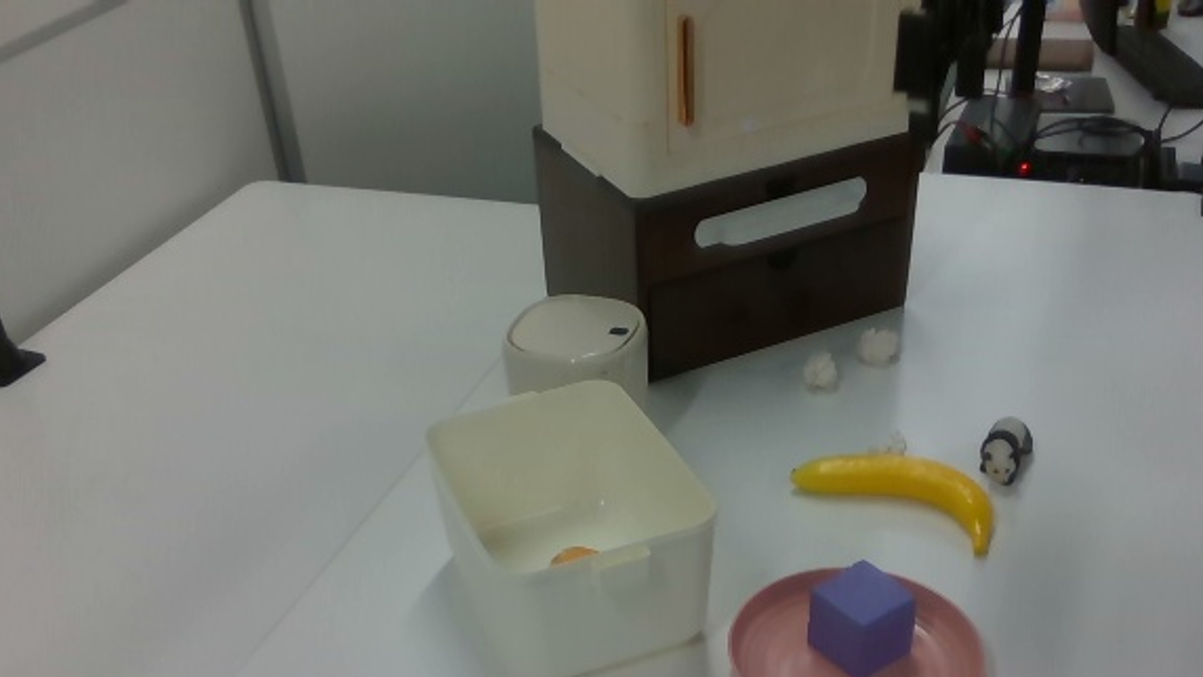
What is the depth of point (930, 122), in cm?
97.9
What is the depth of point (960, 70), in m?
1.039
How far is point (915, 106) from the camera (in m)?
0.972
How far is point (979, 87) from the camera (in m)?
1.038
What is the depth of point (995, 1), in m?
1.007
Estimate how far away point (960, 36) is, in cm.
95.2
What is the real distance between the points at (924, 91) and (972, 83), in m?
0.124
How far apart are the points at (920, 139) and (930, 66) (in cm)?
6.9
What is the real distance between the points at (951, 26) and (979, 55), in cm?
8.7
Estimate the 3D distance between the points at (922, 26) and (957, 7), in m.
0.049
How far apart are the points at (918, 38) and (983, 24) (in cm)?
9.3
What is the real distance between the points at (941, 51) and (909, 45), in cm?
3.6
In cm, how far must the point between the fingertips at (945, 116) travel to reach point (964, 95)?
4.4
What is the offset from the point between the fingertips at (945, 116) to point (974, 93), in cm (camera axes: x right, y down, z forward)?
3.0, -2.5, 2.1
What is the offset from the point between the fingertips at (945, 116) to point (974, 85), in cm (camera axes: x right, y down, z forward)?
2.9, -3.1, 1.7
